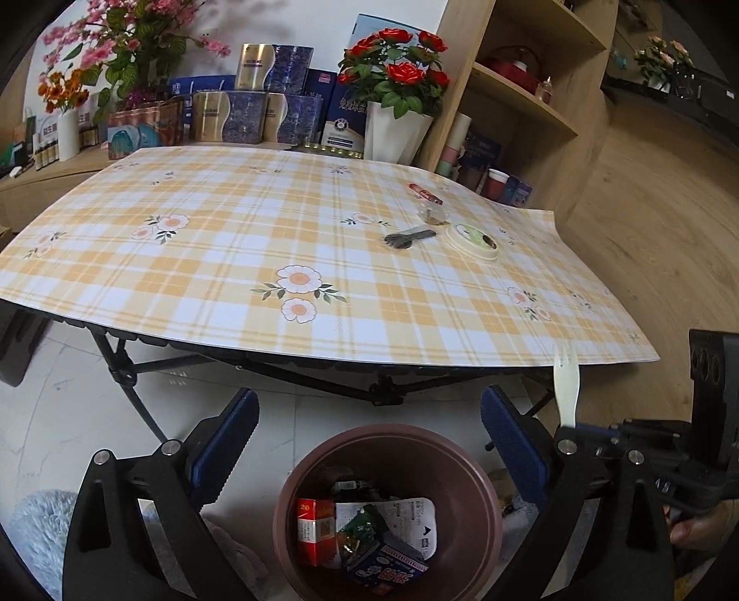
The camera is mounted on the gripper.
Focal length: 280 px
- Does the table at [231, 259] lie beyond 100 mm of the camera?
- Yep.
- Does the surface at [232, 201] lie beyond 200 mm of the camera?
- Yep.
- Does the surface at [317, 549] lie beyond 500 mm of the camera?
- Nope.
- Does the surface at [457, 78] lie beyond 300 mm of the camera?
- Yep.
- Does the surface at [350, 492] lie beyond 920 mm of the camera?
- Nope.
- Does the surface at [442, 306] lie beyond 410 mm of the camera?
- Nope.
